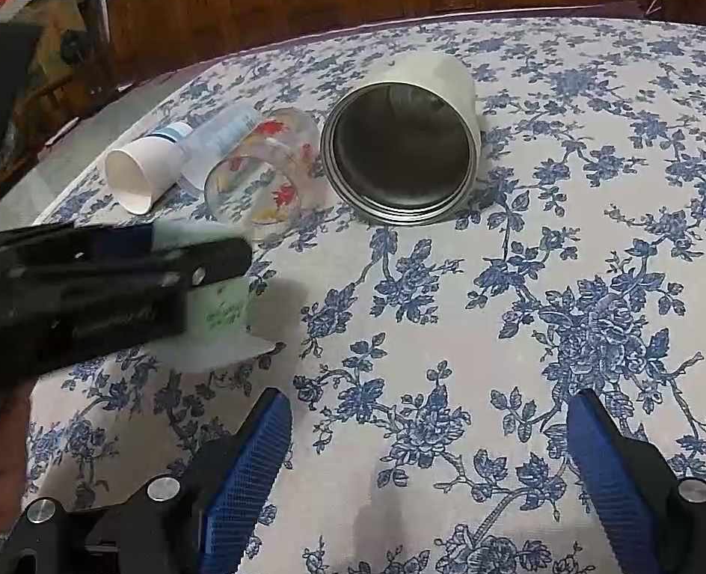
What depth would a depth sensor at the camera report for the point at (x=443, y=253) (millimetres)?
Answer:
253 mm.
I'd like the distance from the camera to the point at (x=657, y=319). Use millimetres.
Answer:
180 mm.
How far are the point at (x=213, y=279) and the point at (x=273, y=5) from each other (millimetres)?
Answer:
1526 mm.
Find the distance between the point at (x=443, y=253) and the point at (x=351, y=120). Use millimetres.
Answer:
94 mm.
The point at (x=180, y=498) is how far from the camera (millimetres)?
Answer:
79 mm.
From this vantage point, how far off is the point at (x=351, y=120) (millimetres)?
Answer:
255 mm.
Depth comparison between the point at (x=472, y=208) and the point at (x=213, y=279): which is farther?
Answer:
The point at (x=472, y=208).
